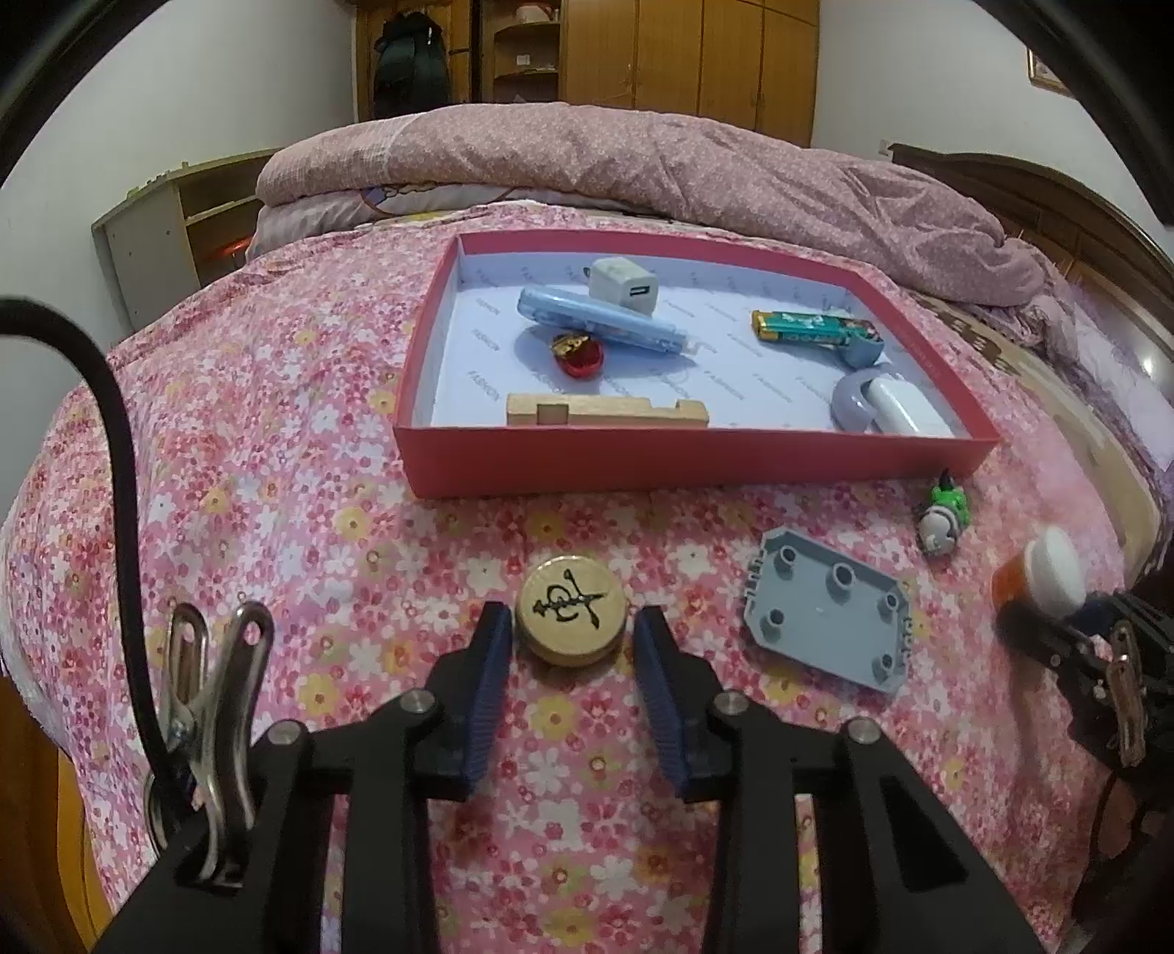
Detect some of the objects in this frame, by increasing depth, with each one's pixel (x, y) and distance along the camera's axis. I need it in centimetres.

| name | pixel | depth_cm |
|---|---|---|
| gray plastic part | [810, 602] | 12.9 |
| red box | [439, 461] | 13.2 |
| green and gray toy | [942, 522] | 13.8 |
| wooden block | [522, 409] | 15.8 |
| gray plastic part | [850, 409] | 17.4 |
| light blue pen | [556, 308] | 17.9 |
| gray plastic part | [859, 352] | 19.9 |
| white usb charger | [619, 281] | 20.3 |

